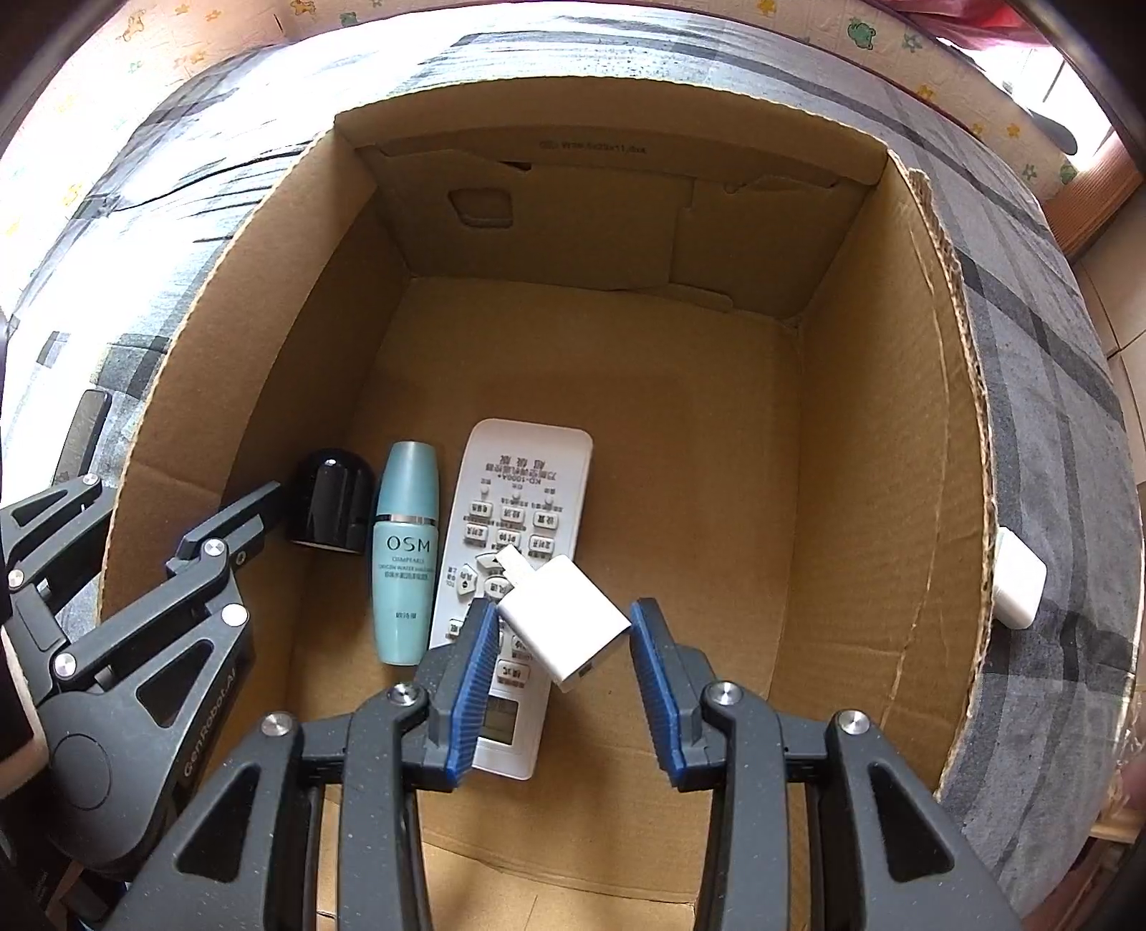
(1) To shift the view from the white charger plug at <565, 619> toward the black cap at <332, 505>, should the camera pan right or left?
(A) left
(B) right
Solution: (A) left
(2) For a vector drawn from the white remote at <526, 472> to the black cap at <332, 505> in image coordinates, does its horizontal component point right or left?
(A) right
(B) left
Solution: (B) left
